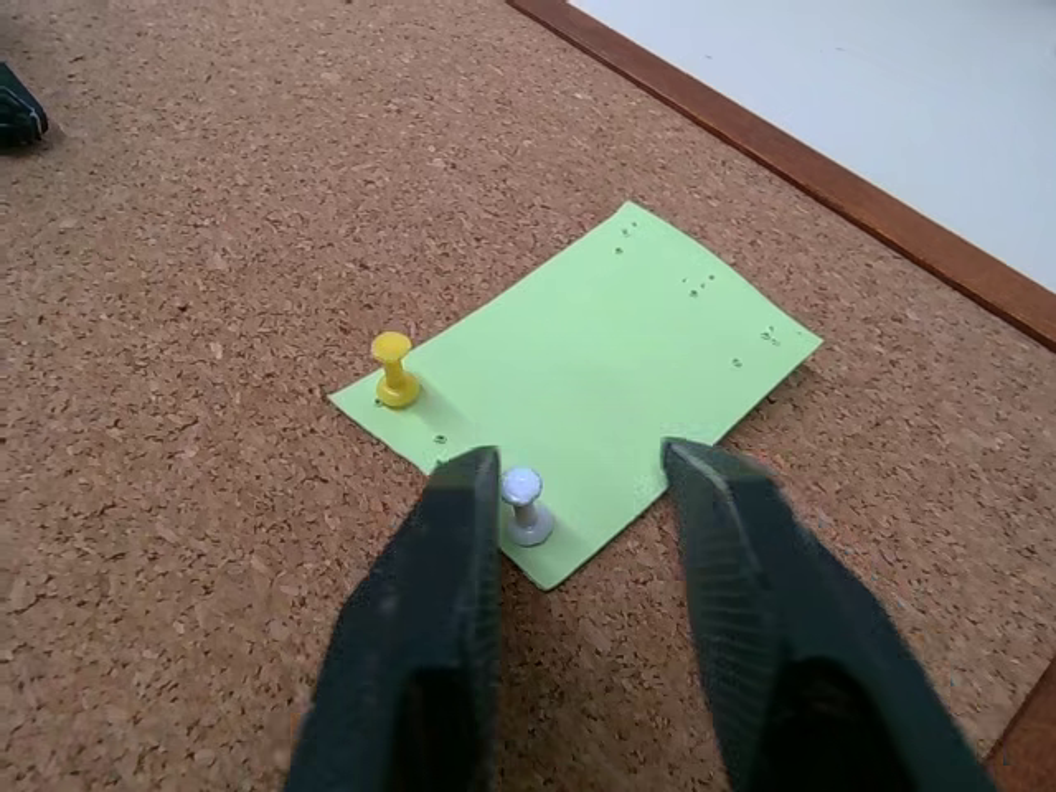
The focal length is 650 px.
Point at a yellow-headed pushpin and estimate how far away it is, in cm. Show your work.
Position in the image: (398, 386)
Edge pixels: (391, 331), (400, 407)
Apparent span = √((400 − 391)² + (407 − 331)²) = 77 px
Physical span ≈ 1.4 cm
Depth = focal length × physical span ÷ apparent span = 650 × 1.4 ÷ 77 = 11.8 cm
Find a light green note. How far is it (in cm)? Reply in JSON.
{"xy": [632, 342], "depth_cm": 13.3}
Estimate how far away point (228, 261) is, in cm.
13.6
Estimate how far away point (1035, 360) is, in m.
0.142
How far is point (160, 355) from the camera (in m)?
0.119
